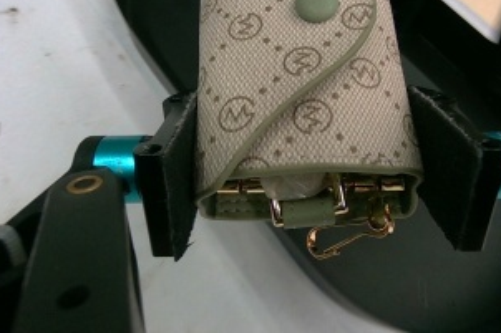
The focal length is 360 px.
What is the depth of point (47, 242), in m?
0.05
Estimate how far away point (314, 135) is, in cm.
8.2
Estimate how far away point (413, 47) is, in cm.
22.5
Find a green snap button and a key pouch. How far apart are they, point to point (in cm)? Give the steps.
Green snap button: pixel (317, 2), depth ≈ 9.0 cm
Key pouch: pixel (302, 77), depth ≈ 8.5 cm
Difference in the image plane ≈ 2.0 cm
Depth difference = 9.0 - 8.5 = 0.5 cm
Total distance = √(difference in the image plane² + depth difference²) = √(2.0² + 0.5²) = 2.1 cm
